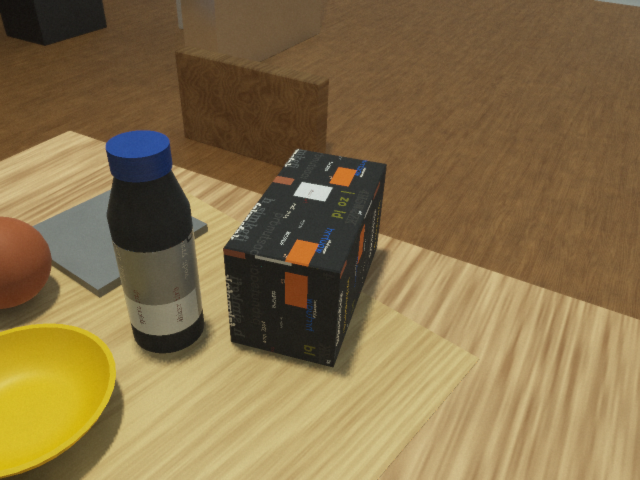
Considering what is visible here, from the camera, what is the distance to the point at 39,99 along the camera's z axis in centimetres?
217.2

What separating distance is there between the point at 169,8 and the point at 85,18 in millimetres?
637

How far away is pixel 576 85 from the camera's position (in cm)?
251.5

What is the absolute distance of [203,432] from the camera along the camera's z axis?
0.933 ft

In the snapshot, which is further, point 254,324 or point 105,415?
point 254,324

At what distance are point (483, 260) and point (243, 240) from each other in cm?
122.7

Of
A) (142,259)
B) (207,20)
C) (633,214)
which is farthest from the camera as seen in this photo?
(207,20)

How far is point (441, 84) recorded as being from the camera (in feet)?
8.085

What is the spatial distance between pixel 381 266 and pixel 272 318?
11.6cm

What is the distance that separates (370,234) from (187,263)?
0.404 feet

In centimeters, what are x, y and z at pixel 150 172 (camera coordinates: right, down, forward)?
(-8.1, -3.2, 26.6)

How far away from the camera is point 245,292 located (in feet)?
1.008

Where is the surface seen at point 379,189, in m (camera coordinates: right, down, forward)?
(0.039, -0.033, 0.364)

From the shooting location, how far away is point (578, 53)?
290.8cm

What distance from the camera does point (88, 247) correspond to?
0.395 meters

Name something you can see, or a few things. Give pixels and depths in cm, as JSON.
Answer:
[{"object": "box", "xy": [304, 256], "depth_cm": 28.9}]

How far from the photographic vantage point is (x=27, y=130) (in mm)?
1949

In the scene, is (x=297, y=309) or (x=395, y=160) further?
(x=395, y=160)
